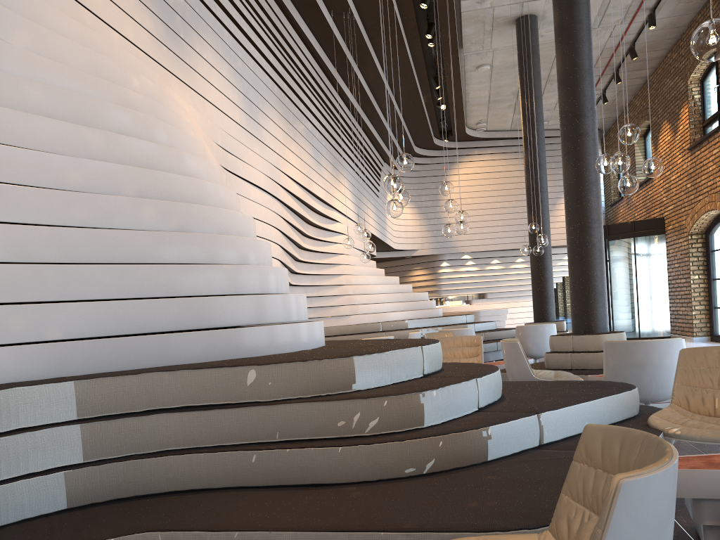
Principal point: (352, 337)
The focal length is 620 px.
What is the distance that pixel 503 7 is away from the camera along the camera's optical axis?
10.3 meters

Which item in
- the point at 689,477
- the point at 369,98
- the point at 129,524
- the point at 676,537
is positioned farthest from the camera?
the point at 369,98

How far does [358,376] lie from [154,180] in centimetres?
160

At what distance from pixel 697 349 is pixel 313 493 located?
8.31 feet

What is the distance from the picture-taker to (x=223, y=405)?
2.83 m

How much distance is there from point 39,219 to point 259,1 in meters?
5.65

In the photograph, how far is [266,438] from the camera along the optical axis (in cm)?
278

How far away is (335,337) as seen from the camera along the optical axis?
10793 millimetres

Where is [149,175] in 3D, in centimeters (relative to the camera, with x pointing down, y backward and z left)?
(-88, -339, 111)

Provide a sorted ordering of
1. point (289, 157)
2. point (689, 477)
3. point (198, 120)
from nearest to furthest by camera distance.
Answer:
point (689, 477) → point (198, 120) → point (289, 157)

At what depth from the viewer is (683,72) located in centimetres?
1233

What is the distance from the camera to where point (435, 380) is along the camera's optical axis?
320 cm

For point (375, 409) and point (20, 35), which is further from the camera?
point (20, 35)

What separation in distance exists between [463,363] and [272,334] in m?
1.29

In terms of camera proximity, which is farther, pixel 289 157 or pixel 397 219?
pixel 397 219

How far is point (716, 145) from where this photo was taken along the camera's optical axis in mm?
10954

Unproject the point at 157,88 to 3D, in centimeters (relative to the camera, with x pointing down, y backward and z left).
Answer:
(-163, -407, 128)

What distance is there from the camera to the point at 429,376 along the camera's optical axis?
11.2ft

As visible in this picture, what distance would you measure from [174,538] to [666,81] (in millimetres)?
14798

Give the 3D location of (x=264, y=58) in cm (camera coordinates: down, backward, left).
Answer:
(-325, -724, 103)

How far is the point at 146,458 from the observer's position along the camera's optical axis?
2693 mm

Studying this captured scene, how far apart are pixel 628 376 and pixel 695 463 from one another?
2086 mm

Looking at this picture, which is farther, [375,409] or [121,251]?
[121,251]
